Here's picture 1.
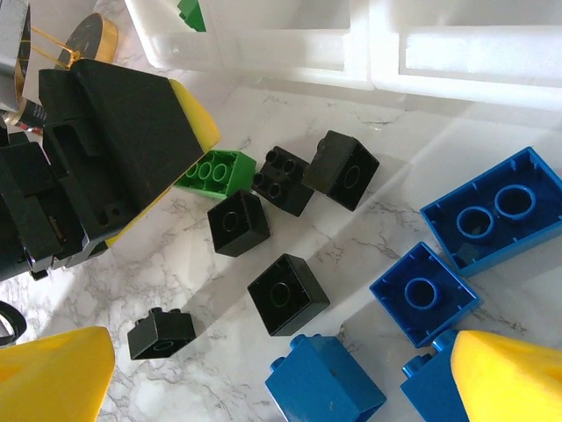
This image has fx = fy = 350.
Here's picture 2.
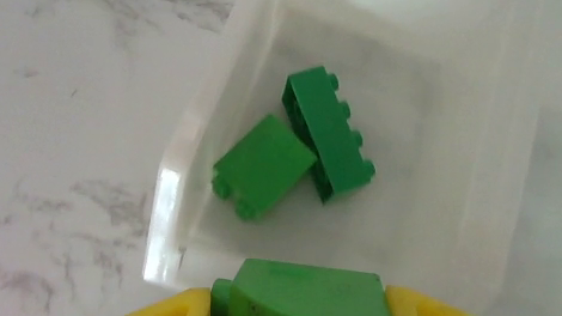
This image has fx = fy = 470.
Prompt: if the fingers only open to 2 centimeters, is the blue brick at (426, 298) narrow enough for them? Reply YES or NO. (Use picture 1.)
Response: NO

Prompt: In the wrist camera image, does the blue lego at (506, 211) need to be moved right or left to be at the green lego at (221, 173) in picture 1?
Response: left

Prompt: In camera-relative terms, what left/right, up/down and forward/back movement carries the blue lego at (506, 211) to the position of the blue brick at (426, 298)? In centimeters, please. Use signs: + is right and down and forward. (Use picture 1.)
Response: [-2.8, 3.7, 1.0]

